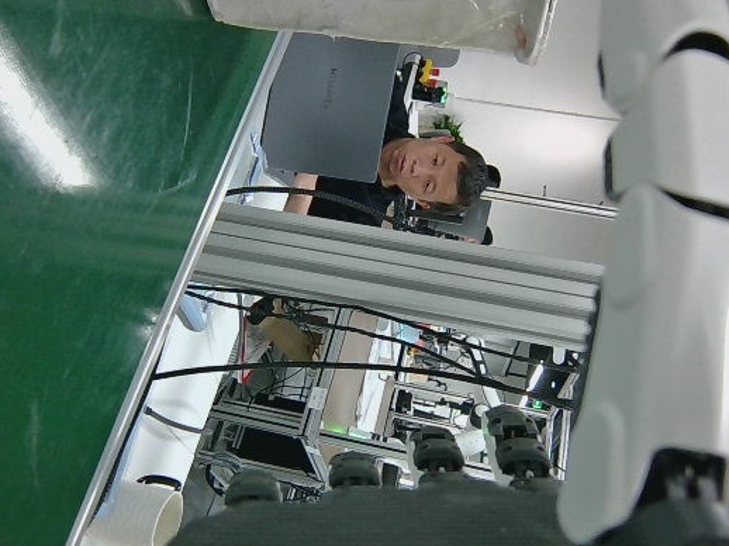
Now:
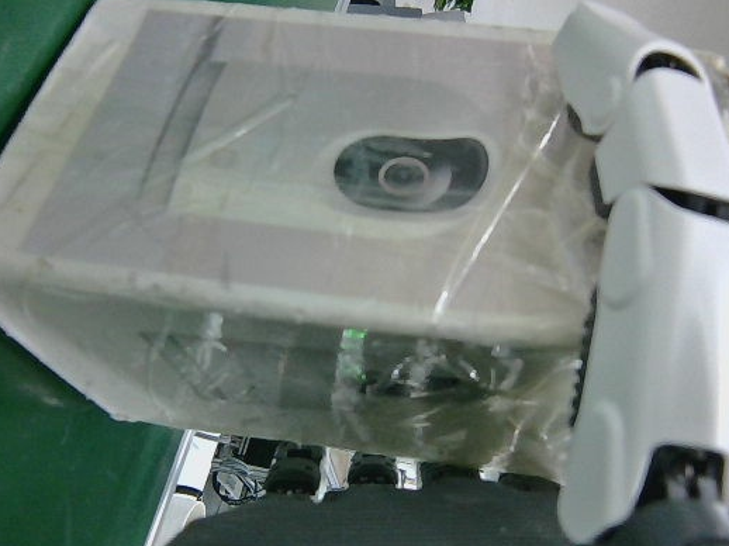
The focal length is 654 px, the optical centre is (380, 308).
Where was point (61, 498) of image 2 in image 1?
out of view
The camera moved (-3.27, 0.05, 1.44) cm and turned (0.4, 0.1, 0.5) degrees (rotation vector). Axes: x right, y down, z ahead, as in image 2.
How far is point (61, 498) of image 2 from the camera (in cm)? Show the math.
In image 1: out of view, so can't triangulate
Depth by eye ~ 18.9 cm
